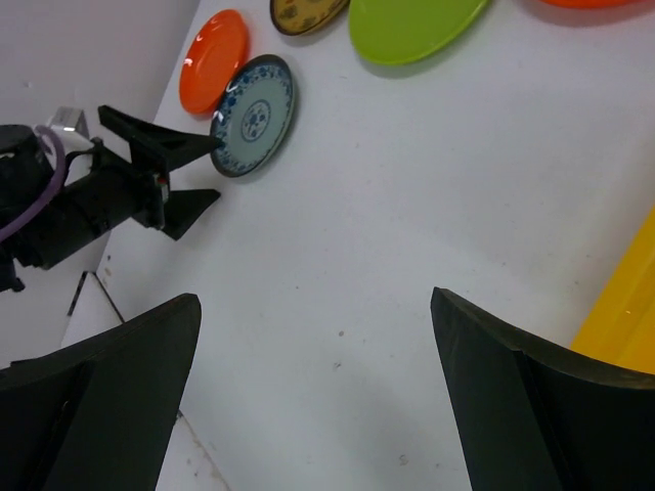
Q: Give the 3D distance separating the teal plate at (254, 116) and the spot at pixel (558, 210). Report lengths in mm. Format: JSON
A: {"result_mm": 357}
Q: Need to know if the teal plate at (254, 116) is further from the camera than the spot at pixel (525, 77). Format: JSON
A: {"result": true}
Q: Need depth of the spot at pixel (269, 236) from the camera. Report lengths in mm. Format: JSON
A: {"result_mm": 431}
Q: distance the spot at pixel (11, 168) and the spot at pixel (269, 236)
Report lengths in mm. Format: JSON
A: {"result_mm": 224}
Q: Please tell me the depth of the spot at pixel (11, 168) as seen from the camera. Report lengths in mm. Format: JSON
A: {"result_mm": 302}
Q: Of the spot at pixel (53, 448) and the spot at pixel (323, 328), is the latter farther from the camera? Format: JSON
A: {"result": true}
